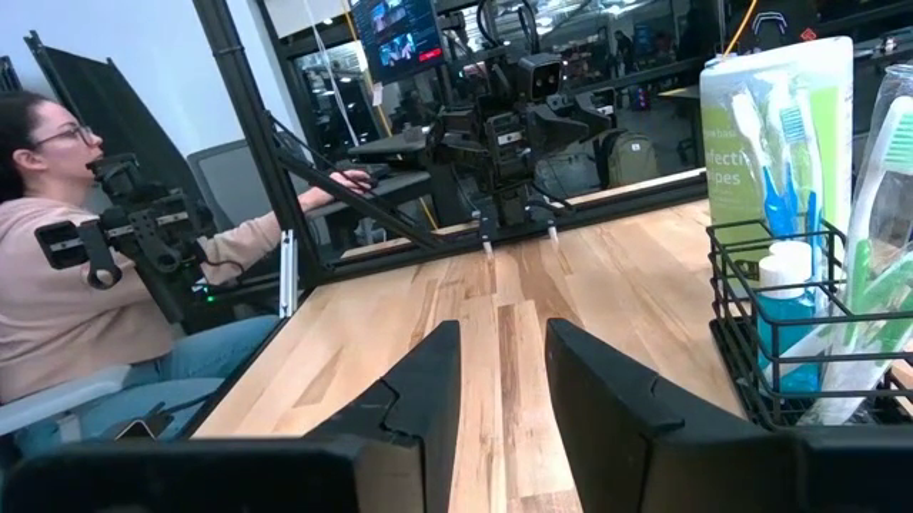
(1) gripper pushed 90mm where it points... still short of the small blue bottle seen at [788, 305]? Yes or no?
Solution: Yes
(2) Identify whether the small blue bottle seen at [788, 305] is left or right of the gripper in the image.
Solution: Right
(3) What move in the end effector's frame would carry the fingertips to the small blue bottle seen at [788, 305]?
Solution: 181mm to the right, 67mm down, 151mm forward
